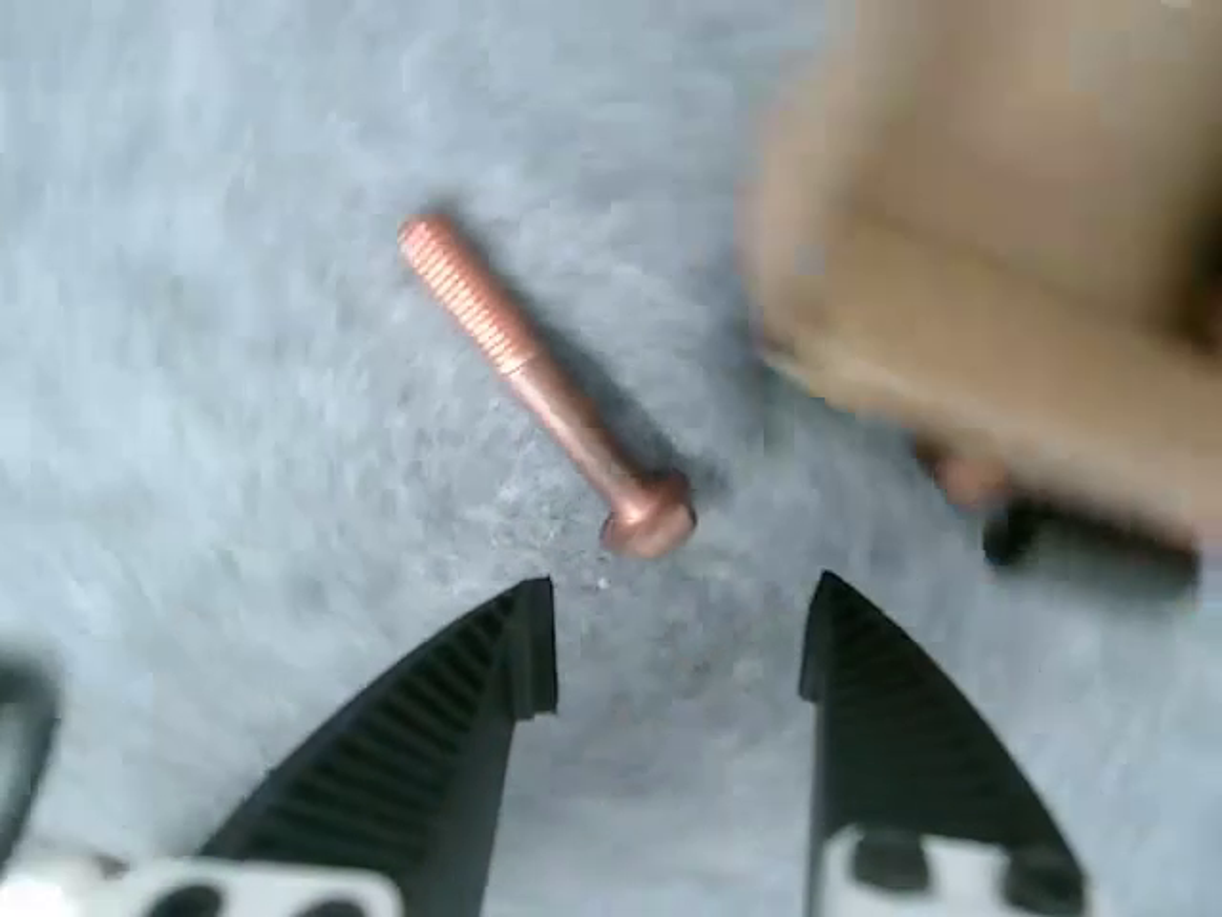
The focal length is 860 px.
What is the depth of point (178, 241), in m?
0.152
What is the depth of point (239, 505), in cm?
18.0
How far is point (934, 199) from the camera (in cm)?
14.0
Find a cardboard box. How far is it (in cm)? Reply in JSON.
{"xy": [993, 251], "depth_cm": 14.3}
